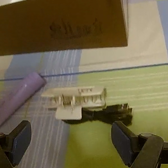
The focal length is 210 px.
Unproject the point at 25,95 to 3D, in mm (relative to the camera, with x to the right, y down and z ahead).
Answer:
(-92, 20, 325)

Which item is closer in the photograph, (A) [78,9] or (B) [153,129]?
(B) [153,129]

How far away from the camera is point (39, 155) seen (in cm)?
27.2

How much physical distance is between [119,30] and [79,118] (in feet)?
0.502

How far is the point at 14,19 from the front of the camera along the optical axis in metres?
0.330

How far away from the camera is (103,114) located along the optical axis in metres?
0.267

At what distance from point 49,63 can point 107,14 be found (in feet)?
0.454

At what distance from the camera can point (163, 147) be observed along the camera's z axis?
0.285ft

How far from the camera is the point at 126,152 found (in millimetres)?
103

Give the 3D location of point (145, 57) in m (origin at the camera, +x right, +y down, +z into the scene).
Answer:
(0.099, -0.042, 0.328)

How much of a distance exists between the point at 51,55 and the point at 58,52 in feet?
0.046

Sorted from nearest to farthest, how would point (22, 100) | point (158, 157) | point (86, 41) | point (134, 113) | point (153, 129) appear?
1. point (158, 157)
2. point (153, 129)
3. point (134, 113)
4. point (22, 100)
5. point (86, 41)

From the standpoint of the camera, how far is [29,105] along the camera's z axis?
1.082 feet

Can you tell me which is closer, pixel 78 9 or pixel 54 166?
pixel 54 166

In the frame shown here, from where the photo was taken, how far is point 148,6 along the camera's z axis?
400 mm

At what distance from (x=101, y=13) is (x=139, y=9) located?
0.461ft

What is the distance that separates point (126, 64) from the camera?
329 mm

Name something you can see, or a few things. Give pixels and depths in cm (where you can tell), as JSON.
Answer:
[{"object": "purple tube", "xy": [18, 98], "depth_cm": 32.1}, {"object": "black cable", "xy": [100, 115]}]
